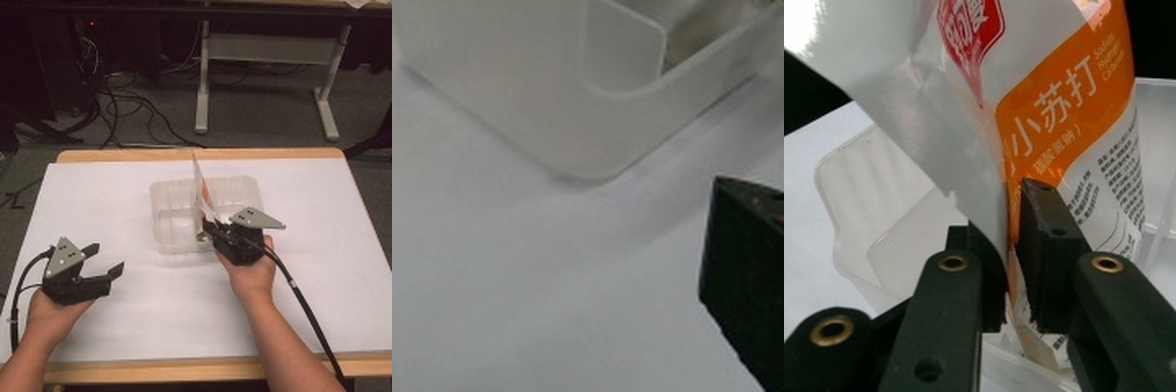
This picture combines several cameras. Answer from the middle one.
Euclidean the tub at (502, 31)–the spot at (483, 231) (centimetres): 7.3
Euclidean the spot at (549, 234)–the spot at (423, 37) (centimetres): 10.2
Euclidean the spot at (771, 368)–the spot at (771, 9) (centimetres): 20.5
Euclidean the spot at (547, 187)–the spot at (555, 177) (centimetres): 0.7
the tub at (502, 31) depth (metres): 0.210
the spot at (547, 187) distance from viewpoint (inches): 9.4
